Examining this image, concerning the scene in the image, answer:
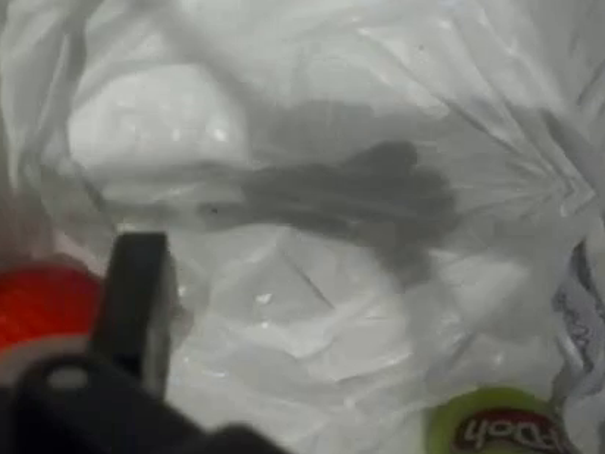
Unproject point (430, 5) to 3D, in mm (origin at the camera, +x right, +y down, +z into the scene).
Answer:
(28, -50, 238)

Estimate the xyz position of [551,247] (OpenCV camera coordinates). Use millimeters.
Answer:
(60, 5, 264)

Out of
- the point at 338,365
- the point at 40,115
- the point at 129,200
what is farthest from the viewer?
the point at 338,365

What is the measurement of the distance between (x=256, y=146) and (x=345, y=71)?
28mm

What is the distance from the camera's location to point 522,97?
0.25 metres

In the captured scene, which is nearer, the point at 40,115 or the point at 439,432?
the point at 40,115

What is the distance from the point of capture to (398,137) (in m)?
0.25

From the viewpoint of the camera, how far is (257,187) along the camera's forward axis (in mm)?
259

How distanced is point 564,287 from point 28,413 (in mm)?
185

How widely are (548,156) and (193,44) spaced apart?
3.43 inches

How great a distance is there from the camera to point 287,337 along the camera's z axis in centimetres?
27.9

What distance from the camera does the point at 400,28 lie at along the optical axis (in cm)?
24.1

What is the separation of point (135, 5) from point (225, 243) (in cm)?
6.5

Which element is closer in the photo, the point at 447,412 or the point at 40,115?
the point at 40,115

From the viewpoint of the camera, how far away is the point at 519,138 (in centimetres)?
25.4

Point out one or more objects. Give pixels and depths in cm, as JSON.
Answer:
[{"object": "teal-lidded cup", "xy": [498, 442], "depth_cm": 27.0}]

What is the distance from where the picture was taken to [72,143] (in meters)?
0.25

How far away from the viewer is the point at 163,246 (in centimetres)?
15.1
